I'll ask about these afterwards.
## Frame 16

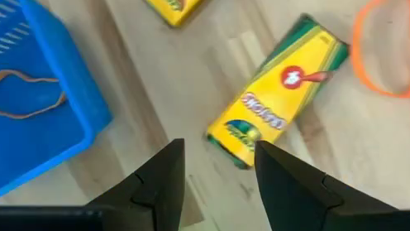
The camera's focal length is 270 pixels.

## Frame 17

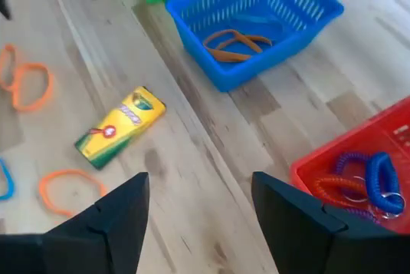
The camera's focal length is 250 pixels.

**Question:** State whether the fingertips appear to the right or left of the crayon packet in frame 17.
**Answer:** Right

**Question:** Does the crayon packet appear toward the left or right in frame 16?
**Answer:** Right

